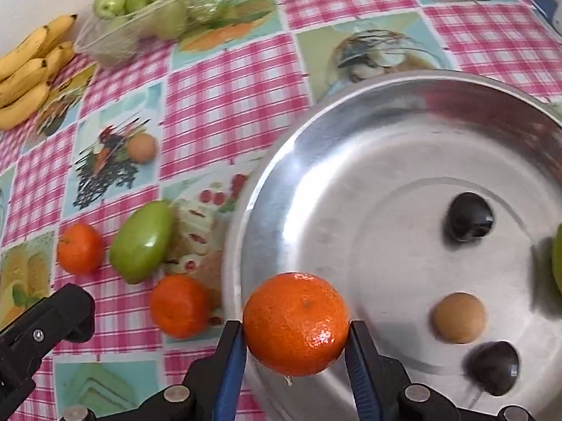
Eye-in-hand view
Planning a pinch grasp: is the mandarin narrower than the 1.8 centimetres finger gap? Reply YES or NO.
NO

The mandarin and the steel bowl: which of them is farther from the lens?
the steel bowl

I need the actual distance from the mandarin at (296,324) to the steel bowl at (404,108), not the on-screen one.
15.6 centimetres

